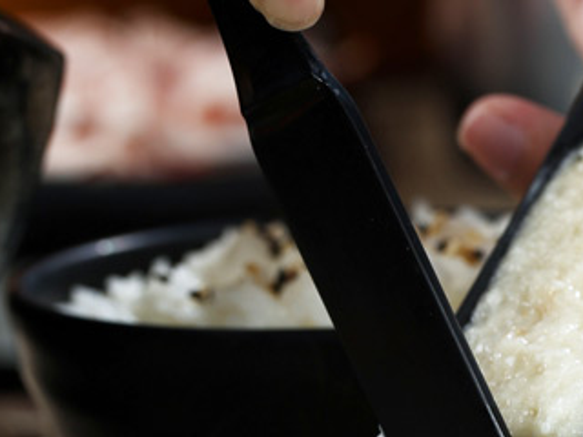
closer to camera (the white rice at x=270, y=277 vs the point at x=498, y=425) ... the point at x=498, y=425
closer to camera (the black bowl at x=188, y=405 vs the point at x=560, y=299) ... the point at x=560, y=299
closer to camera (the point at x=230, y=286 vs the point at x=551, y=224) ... the point at x=551, y=224
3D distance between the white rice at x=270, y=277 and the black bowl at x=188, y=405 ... 5.2 cm
